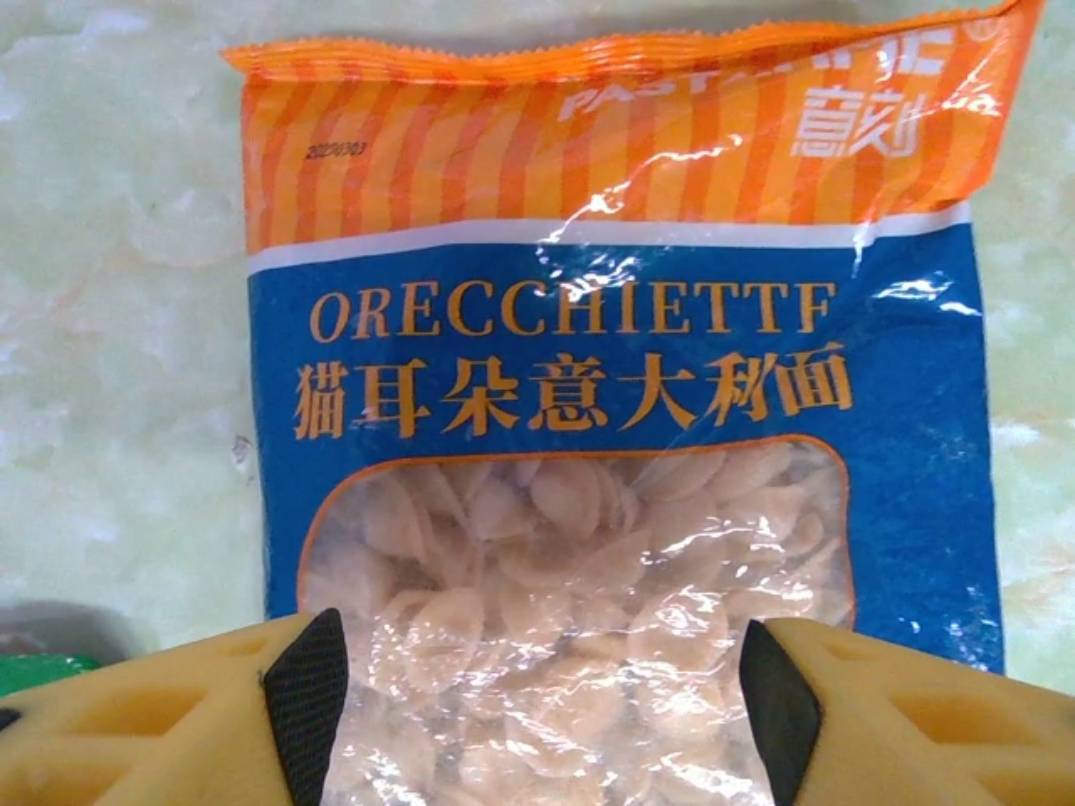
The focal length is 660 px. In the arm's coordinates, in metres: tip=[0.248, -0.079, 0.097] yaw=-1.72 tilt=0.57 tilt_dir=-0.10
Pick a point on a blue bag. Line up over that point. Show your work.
Blue bag: at (605, 387)
Spot straight below the gripper: (552, 554)
Error right in the picture ≈ 0.011 m
Error up in the picture ≈ 0.036 m
Picture right, in the arm's axes = (cos(yaw), sin(yaw)) = (cos(-1.72), sin(-1.72)) = (-0.149, -0.989)
Picture up, in the arm's axes = (-sin(yaw), cos(yaw)) = (0.989, -0.149)
Move = error right × picture right + error up × picture up = 0.011 × (-0.149, -0.989) + 0.036 × (0.989, -0.149) = (0.034, -0.016) m
Goal = tip + move = (0.248, -0.079) + (0.034, -0.016) = (0.282, -0.095) m
Length of the move = √(0.034² + (-0.016)²) = 0.038 m
Already lined up (within 0.02 m)? 0.038 ≥ 0.02, so no
